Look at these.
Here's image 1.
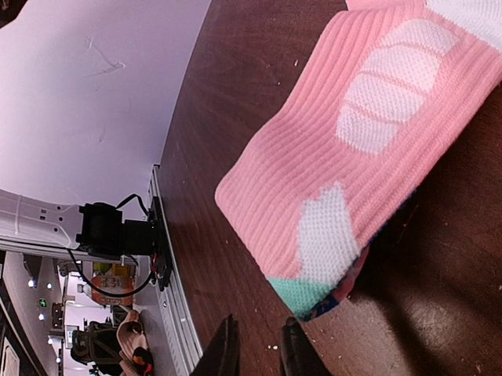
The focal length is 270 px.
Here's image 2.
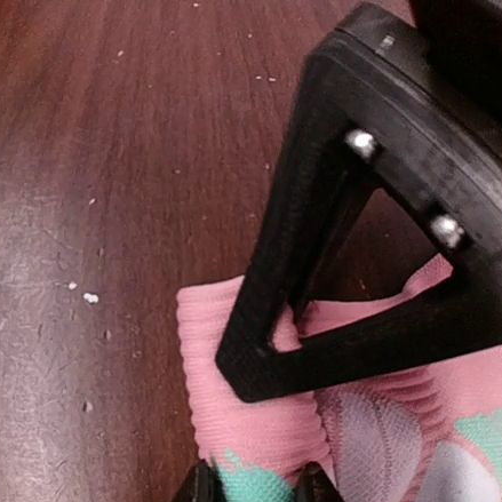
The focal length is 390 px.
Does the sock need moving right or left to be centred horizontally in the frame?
left

